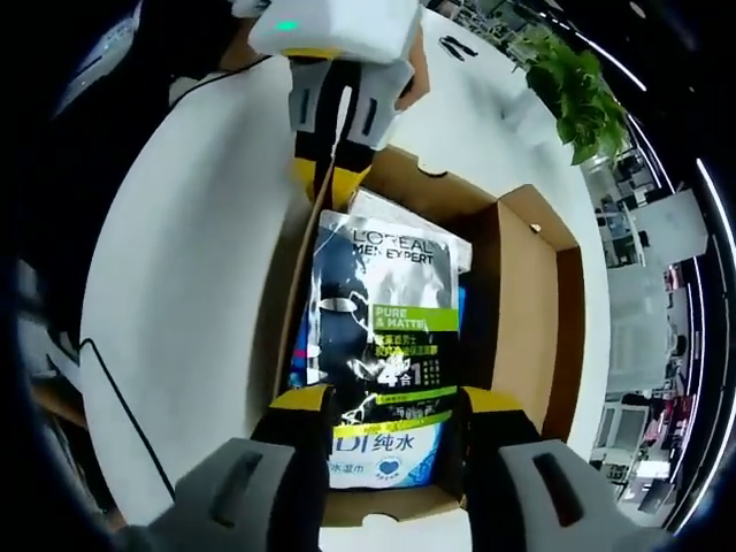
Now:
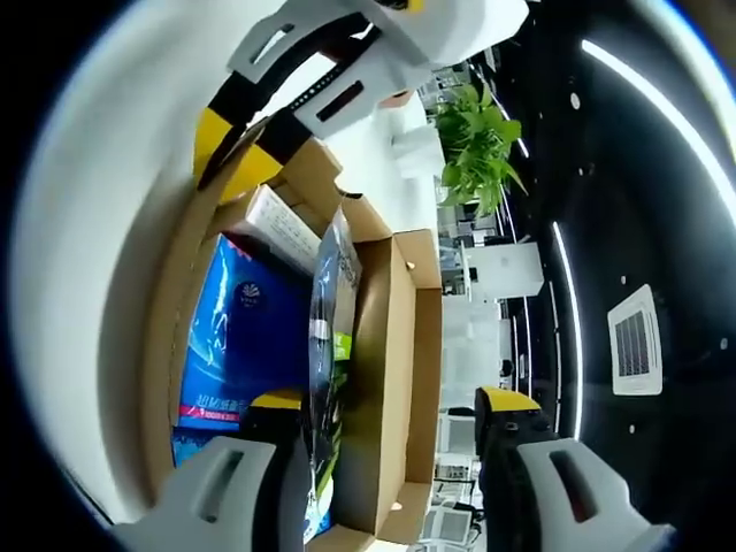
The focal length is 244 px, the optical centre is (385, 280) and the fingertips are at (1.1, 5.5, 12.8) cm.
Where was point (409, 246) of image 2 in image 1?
[524, 208]
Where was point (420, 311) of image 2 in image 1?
[562, 278]
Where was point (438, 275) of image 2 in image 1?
[571, 235]
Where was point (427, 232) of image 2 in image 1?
[529, 190]
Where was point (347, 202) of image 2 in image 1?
[438, 182]
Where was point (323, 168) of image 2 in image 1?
[404, 163]
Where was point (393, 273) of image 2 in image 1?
[505, 238]
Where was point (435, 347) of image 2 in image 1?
[580, 315]
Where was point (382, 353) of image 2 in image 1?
[496, 326]
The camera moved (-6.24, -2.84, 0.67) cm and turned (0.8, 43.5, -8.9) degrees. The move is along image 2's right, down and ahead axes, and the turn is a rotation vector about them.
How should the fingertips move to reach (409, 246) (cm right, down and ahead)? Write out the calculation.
Match in image 1: (524, 208)
Lens distortion: too large to triangulate
Depth ≈ 25.5 cm
Right of the camera = (x - centre x) * depth / focal length = (409 - 385) * 25.5 / 244 = 2.5 cm
Down from the camera = (y - centre y) * depth / focal length = (246 - 280) * 25.5 / 244 = -3.6 cm
From the fingertips = (right, down, depth) - fingertips = (2.5, -3.6, 25.5) - (1.1, 5.5, 12.8) = (1.4, -9.1, 12.7) cm
Between the fingers? no
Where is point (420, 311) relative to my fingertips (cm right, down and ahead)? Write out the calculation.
Match in image 1: (562, 278)
Lens distortion: too large to triangulate
Depth ≈ 35.1 cm
Right of the camera = (x - centre x) * depth / focal length = (420 - 385) * 35.1 / 244 = 5.0 cm
Down from the camera = (y - centre y) * depth / focal length = (311 - 280) * 35.1 / 244 = 4.5 cm
From the fingertips = (right, down, depth) - fingertips = (5.0, 4.5, 35.1) - (1.1, 5.5, 12.8) = (3.9, -1.0, 22.3) cm
Between the fingers? no
